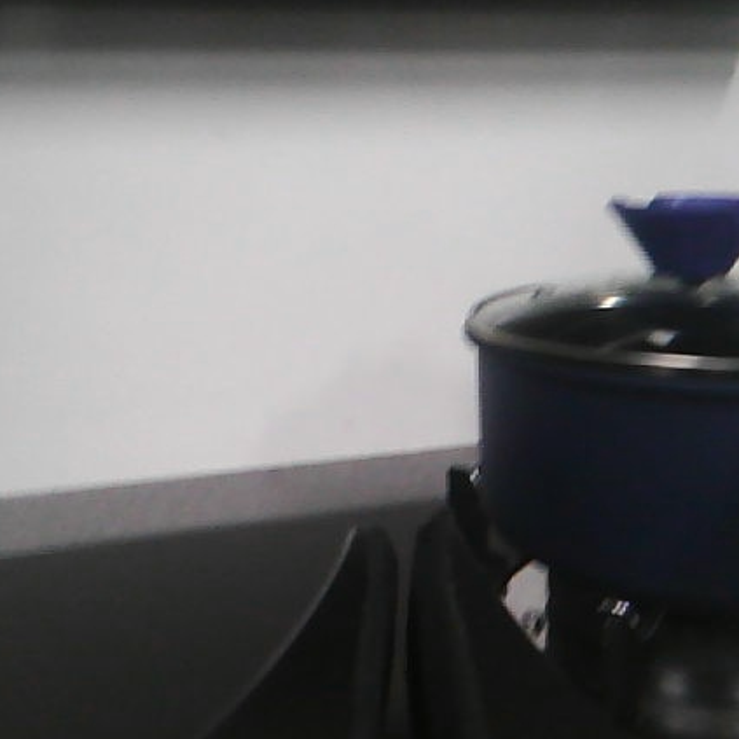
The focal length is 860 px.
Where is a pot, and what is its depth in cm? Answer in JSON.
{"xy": [708, 439], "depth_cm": 26.1}
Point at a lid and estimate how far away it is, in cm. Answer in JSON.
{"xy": [673, 224], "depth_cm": 30.3}
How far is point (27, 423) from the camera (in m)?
0.541
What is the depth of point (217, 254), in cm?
54.5
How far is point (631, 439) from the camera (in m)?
0.271
